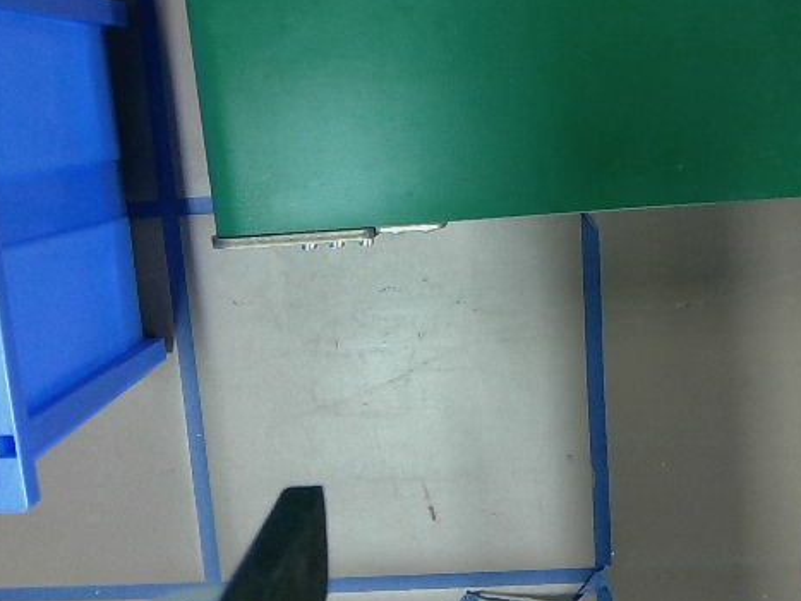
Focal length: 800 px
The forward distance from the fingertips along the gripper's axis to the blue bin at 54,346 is 21.1 cm.
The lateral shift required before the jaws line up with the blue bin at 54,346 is 23.1 cm left.
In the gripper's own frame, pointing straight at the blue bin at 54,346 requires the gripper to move down.
